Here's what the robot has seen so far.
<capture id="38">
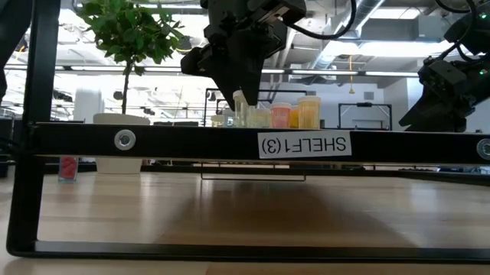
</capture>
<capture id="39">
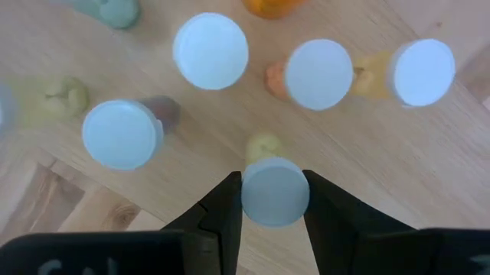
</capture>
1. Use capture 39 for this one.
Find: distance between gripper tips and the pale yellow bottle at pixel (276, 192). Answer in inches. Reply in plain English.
Distance from the claw tips to the pale yellow bottle at pixel (276, 192) is estimated at 0.8 inches.
